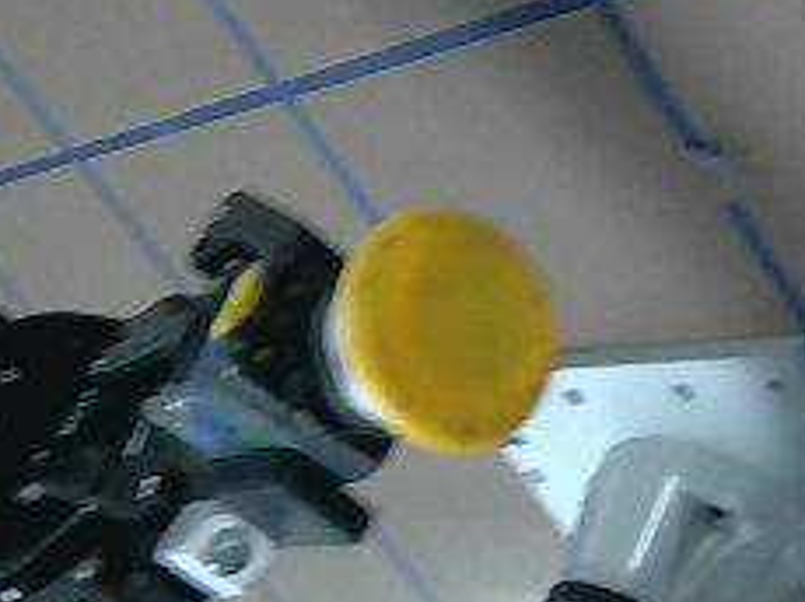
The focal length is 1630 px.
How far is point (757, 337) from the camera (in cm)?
74.0
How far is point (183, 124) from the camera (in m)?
0.909
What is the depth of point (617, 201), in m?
0.743
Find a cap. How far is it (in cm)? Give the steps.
Pixel: (449, 330)
Edges: (446, 208), (446, 453)
Size in pixels = 453 - 208 = 245 px
Actual size ~ 5.4 cm
Distance = focal length * actual size / size in pixels = 1630 * 5.4 / 245 = 35.9 cm
